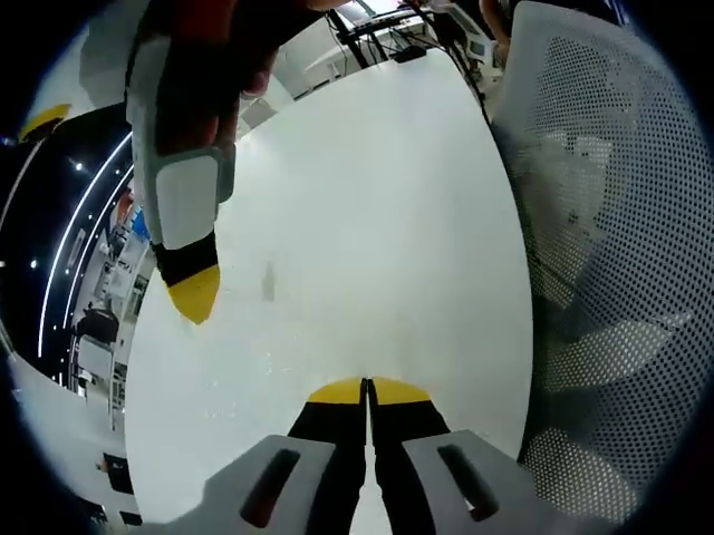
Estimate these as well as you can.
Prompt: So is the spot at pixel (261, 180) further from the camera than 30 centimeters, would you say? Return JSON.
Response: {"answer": true}

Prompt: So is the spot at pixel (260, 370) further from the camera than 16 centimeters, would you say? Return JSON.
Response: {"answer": true}

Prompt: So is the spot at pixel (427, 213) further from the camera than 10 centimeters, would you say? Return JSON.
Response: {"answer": true}

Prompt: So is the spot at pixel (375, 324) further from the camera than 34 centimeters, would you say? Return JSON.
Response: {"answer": false}

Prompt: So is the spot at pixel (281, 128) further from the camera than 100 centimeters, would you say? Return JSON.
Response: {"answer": false}

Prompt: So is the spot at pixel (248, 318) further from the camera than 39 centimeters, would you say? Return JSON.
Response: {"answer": false}

